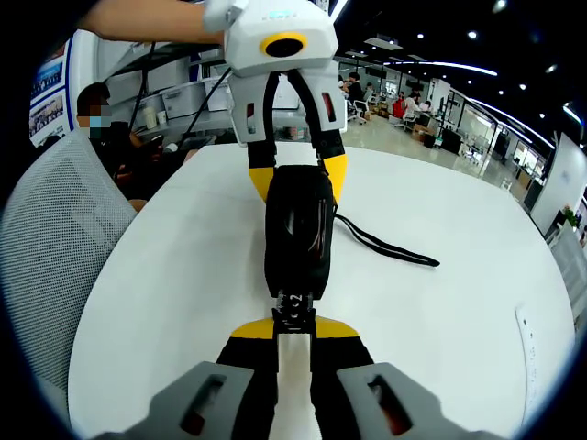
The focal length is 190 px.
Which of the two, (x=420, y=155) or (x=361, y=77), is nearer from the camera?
(x=420, y=155)

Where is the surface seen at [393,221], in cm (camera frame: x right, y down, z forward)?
(12.7, -0.7, 23.5)

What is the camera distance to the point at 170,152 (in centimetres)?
72.8

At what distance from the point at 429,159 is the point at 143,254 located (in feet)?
12.009

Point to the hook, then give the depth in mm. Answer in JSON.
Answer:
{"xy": [293, 311], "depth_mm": 108}

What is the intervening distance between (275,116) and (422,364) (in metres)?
0.976

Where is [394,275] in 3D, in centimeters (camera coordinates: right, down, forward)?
(9.9, 4.9, 17.5)

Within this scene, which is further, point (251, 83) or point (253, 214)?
point (253, 214)

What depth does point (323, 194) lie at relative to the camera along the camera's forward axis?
0.118m

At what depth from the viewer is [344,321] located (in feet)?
0.464

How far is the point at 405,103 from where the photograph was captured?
3.487 meters

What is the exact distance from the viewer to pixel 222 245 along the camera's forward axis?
7.66 inches

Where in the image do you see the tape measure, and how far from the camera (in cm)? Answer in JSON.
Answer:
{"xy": [297, 230], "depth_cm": 11.2}

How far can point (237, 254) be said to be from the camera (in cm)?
18.7

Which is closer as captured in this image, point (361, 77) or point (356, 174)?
point (356, 174)

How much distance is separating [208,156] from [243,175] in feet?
0.459

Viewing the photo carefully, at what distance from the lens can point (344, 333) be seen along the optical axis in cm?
8.2

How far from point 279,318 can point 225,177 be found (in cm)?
26.1

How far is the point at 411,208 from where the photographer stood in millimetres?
259
